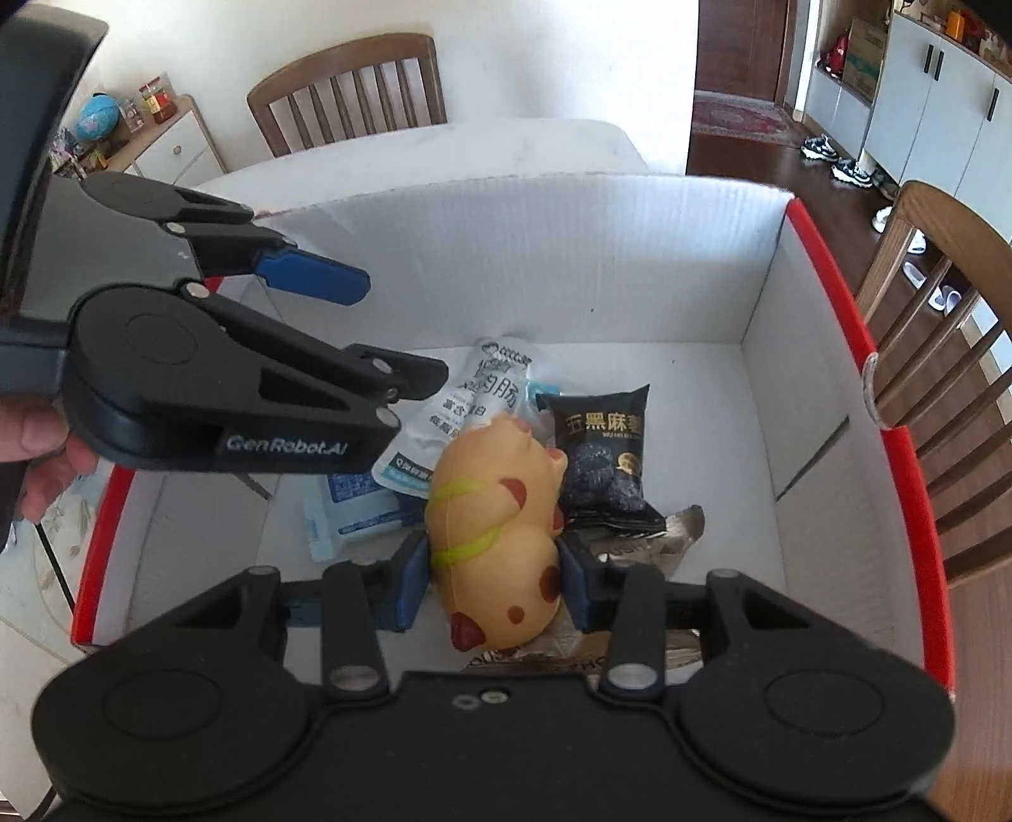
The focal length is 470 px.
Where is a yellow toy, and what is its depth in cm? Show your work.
Pixel: (494, 525)
Endpoints: (427, 530), (557, 536)
Span in the image = √((557 − 427)² + (536 − 530)²) = 130 px
Real span ≈ 3.8 cm
Depth = focal length × real span / span in the image = 470 × 3.8 / 130 = 13.7 cm
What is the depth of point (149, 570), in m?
0.146
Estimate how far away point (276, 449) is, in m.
0.099
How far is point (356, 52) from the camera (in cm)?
76.9
